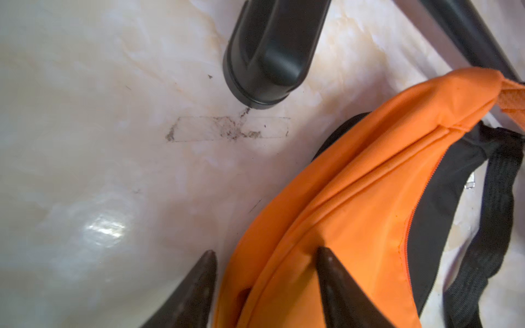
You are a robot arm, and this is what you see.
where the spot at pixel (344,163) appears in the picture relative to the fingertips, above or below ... above
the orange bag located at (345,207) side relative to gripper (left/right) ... right
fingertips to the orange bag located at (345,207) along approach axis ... 0.8 cm
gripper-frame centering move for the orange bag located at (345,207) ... 4.0 cm right and 2.6 cm up
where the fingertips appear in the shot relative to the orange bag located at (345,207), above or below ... below
